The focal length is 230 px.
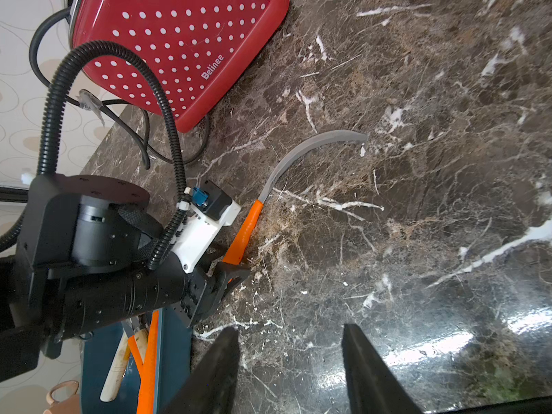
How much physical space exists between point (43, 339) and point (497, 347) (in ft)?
1.195

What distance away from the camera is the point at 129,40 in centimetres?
29.1

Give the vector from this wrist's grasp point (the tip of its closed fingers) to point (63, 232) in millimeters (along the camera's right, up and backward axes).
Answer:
(-156, 33, -78)

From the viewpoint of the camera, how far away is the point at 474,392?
19.9 cm

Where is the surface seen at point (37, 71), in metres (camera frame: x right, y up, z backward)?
(-0.293, 0.156, -0.305)

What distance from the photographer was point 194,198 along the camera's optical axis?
264mm

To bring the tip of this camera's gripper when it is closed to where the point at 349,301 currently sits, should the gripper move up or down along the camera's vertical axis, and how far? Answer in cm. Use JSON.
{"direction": "down", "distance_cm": 5.3}

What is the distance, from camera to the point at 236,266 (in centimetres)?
31.9

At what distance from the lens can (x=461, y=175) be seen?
0.214m

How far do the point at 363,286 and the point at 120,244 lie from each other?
0.241m

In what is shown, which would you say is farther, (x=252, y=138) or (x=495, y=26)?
(x=252, y=138)

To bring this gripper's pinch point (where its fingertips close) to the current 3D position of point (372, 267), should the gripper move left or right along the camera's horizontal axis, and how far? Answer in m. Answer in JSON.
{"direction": "right", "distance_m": 0.103}

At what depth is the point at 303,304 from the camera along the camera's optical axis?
299 mm

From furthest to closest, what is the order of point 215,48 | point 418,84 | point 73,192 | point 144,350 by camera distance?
point 144,350 → point 215,48 → point 418,84 → point 73,192

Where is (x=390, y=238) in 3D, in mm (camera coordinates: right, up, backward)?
(126, -32, -246)

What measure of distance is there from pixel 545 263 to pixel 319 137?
0.245 metres

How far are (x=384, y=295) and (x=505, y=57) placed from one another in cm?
24.5

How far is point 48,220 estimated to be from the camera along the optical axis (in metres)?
0.164

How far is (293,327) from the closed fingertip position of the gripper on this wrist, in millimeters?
233

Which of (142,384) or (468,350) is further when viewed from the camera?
(142,384)

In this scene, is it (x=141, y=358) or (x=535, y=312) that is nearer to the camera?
(x=535, y=312)

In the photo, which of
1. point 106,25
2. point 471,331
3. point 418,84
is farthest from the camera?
point 106,25

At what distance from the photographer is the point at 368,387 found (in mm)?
65

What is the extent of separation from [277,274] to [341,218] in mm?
117

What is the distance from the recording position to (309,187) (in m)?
0.306

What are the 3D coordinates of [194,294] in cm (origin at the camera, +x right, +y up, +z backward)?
(-9.0, -9.2, -26.7)

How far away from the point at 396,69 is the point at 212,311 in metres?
0.345
